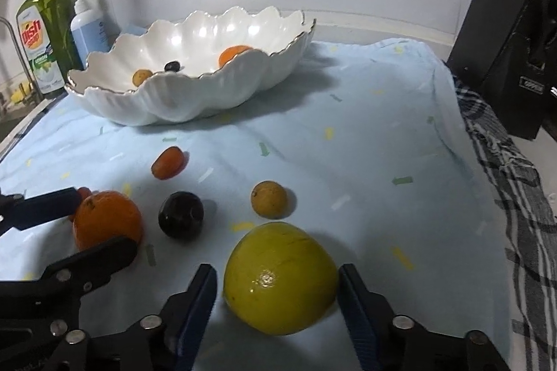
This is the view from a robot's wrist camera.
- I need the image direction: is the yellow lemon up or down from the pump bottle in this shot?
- down
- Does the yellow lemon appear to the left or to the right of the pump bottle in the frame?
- right
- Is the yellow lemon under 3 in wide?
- yes
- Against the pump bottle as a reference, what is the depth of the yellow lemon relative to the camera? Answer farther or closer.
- closer
